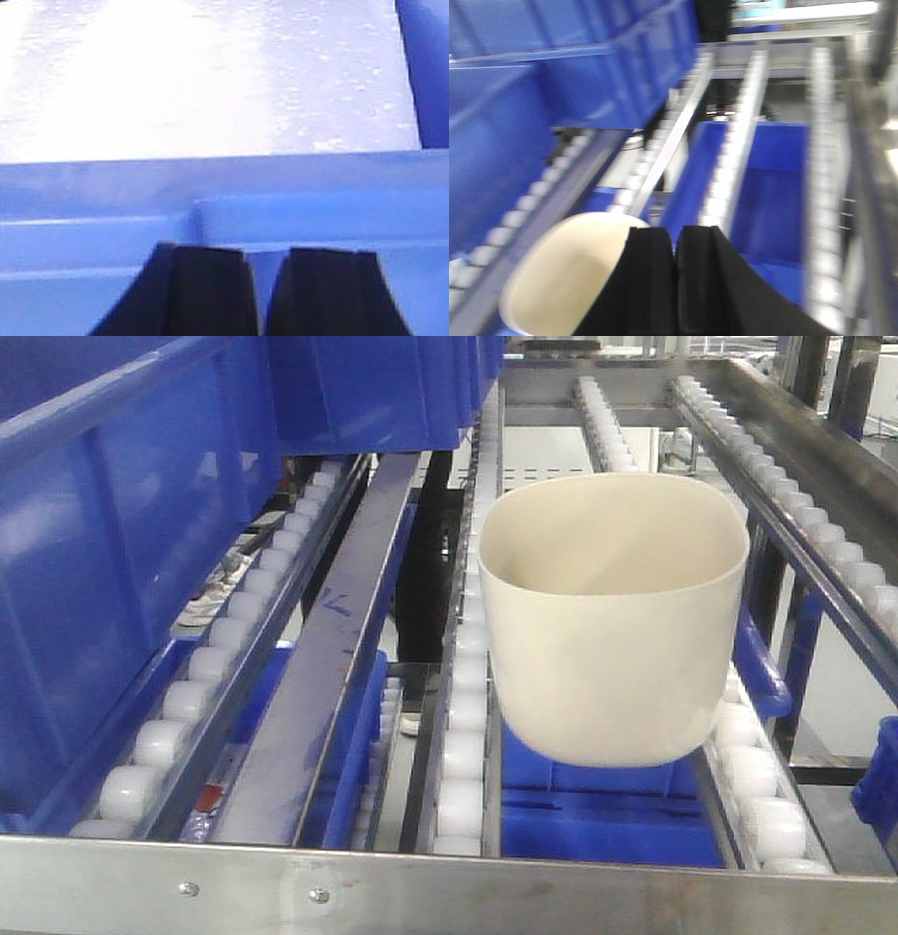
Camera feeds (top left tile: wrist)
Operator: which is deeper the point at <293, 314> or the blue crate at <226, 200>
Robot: blue crate at <226, 200>
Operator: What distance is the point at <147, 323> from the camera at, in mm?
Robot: 94
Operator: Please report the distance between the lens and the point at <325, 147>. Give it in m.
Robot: 0.351
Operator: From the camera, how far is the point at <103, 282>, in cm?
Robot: 18.4
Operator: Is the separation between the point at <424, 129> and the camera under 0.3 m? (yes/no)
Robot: No.
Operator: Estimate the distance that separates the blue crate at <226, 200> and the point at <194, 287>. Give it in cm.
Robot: 5.8
